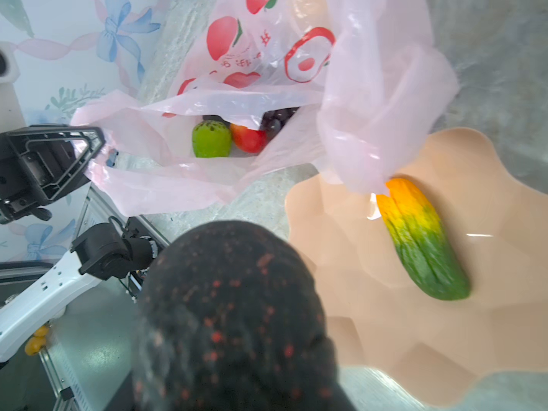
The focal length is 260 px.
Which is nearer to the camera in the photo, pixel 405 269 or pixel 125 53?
pixel 405 269

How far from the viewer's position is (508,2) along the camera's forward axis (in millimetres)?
324

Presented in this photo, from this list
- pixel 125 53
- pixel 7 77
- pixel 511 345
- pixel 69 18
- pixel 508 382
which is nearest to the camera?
pixel 7 77

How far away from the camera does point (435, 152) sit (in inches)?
11.79

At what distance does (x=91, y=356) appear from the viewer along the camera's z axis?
1.921ft

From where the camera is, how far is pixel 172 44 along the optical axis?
1.793ft

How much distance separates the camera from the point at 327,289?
347 millimetres

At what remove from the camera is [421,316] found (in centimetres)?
32.0

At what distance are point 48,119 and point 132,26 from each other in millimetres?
292

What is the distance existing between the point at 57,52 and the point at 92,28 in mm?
93

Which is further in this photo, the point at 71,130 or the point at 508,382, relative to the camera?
the point at 508,382

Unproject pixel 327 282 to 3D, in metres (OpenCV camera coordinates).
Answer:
(0.065, 0.093, 0.351)

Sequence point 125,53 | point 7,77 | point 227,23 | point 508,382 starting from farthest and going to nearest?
point 125,53 → point 227,23 → point 508,382 → point 7,77

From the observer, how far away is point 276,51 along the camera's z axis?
0.316 m

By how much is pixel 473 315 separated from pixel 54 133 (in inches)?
16.80

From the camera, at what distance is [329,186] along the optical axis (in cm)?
34.5

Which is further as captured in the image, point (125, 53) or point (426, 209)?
point (125, 53)

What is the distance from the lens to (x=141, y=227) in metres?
0.542

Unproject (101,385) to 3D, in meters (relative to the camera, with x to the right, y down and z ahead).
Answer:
(-0.414, 0.406, 0.561)

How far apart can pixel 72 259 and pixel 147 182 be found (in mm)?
289

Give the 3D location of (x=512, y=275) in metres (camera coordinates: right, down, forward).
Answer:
(0.212, 0.059, 0.280)

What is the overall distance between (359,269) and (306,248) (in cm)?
7.0

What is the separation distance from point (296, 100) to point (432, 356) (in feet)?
0.912
